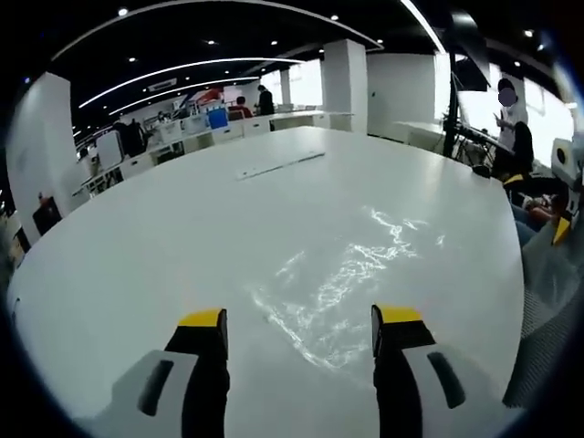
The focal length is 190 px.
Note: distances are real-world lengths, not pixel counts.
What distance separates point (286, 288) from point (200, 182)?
38.8cm

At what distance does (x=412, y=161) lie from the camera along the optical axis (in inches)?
20.59

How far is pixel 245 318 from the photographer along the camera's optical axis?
0.157 m

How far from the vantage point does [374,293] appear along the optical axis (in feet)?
0.561

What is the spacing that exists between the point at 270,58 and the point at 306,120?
125.77 inches

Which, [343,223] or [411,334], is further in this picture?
[343,223]

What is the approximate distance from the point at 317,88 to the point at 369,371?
565.5 cm

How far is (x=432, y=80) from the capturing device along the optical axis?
8.401ft

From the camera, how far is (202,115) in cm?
193.3

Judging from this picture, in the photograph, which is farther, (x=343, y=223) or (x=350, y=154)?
(x=350, y=154)

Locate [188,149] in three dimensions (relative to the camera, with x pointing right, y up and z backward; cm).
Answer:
(-243.8, 157.9, -363.3)

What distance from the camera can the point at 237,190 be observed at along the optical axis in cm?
38.7

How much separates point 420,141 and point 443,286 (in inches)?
100.00

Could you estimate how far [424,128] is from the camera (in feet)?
5.559

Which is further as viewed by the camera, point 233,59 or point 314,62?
point 314,62

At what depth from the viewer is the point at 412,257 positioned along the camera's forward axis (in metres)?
0.203

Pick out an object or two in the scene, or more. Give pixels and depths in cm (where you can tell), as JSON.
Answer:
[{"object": "white desk", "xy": [137, 237], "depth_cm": 26.5}, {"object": "clear bag", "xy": [347, 274]}]

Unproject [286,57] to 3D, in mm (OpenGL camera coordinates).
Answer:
(-344, 4715, -4190)
